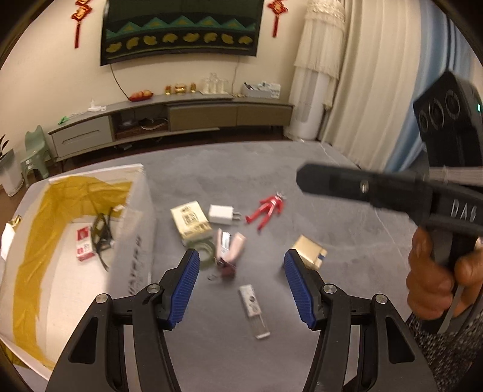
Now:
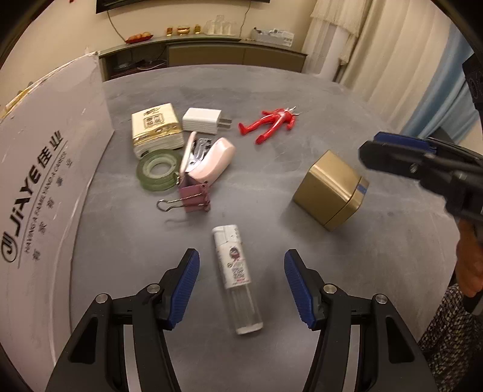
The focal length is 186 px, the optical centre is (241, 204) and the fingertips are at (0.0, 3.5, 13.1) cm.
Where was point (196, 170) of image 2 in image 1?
[226, 256]
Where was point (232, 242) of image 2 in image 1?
[250, 294]
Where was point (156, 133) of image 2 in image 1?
[196, 230]
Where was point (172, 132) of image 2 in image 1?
[205, 229]
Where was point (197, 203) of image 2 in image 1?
[229, 275]
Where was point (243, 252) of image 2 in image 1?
[256, 298]
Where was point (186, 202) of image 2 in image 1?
[224, 275]
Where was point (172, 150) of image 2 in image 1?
[206, 239]
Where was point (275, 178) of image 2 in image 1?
[271, 252]
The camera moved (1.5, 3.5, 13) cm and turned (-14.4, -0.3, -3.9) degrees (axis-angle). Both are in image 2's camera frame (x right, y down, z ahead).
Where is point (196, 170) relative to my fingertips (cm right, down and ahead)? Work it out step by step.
Match in image 1: (226, 256)
Lens distortion: too large to triangulate
Depth: about 15.2 cm
Right of the camera = (x - centre x) * depth / focal length = (196 - 241) * 15.2 / 186 = -3.7 cm
Down from the camera = (y - centre y) * depth / focal length = (170 - 204) * 15.2 / 186 = -2.8 cm
Offset = (right, down, depth) - fingertips = (-3.7, -2.8, 15.2) - (0.0, 3.5, 13.1) = (-3.7, -6.3, 2.1) cm
Is that point where the fingertips would close? no
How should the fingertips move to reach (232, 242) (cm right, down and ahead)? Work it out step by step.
Match in image 1: (250, 294)
Lens distortion: too large to triangulate
Depth: about 13.7 cm
Right of the camera = (x - centre x) * depth / focal length = (232 - 241) * 13.7 / 186 = -0.7 cm
Down from the camera = (y - centre y) * depth / focal length = (242 - 204) * 13.7 / 186 = 2.8 cm
Offset = (right, down, depth) - fingertips = (-0.7, 2.8, 13.7) - (0.0, 3.5, 13.1) = (-0.7, -0.7, 0.6) cm
Is that point where the fingertips would close? maybe
